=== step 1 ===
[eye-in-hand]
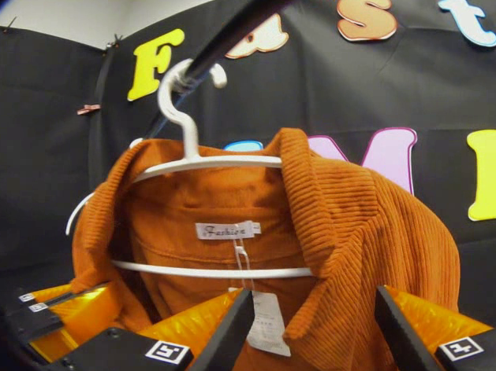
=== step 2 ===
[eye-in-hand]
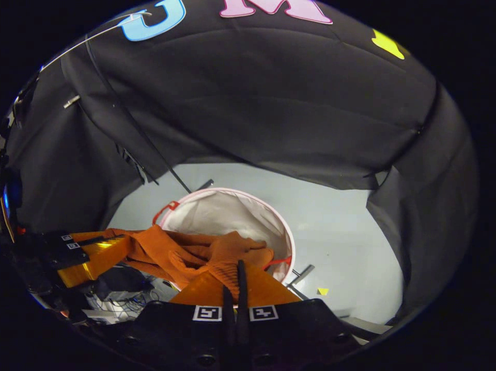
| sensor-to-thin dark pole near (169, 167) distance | 108.3 cm |
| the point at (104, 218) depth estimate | 103.7 cm |
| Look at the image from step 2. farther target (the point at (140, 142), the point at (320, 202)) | The point at (320, 202) |
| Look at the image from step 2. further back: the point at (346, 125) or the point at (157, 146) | The point at (157, 146) |
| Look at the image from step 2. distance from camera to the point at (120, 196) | 110.1 cm |
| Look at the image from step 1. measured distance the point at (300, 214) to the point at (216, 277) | 10.5 cm |
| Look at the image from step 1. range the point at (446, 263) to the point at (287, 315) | 13.7 cm |
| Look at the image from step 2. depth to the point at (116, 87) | 45.4 cm |
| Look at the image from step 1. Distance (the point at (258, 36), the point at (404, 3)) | 54.1 cm |
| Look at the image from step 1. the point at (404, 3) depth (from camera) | 52.6 cm |
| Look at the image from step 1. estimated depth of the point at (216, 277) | 19.9 cm |
